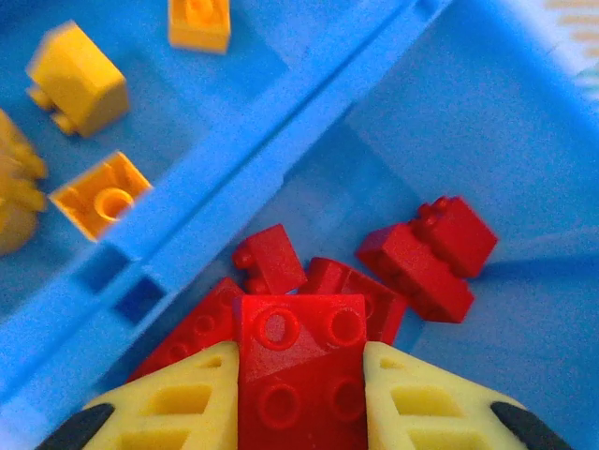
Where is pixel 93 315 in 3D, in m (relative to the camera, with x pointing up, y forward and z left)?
(-0.019, 0.079, 0.044)

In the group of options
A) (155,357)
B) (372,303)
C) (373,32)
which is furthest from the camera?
(372,303)

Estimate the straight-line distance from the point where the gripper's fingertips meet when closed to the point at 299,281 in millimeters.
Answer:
88

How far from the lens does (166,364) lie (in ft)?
0.530

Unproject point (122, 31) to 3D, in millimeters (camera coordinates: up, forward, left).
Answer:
(107, 200, 95)

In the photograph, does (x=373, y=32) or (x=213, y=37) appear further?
(x=213, y=37)

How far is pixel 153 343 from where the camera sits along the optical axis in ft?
0.575

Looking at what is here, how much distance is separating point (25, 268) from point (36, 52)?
0.109 m

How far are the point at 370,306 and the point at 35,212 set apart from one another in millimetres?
173

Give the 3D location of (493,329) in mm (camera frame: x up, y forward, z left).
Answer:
(-53, 189, -103)

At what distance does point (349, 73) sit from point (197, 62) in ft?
0.438

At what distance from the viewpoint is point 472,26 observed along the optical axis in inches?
6.04

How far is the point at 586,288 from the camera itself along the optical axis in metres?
0.163

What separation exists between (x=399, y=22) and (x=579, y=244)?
0.468ft

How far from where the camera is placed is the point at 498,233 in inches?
8.65

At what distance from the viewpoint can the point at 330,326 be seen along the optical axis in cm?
8.4

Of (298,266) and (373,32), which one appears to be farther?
(298,266)

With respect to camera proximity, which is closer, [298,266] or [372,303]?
[298,266]

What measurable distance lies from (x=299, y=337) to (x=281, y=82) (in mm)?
70

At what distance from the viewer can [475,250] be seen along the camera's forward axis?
21.4cm

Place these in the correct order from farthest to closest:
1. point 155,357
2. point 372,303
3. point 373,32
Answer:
point 372,303
point 155,357
point 373,32

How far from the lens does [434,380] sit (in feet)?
0.232

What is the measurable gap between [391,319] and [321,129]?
0.135 metres

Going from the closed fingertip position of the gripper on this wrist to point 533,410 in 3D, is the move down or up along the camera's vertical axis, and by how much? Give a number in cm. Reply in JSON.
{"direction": "down", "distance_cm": 3.8}

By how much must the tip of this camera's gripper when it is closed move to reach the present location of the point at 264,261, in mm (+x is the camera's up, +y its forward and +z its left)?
(19, 82, 16)

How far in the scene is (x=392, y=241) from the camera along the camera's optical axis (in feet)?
0.657

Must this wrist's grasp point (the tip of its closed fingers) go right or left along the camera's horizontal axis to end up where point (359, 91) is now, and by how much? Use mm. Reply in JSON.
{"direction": "right", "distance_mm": 18}
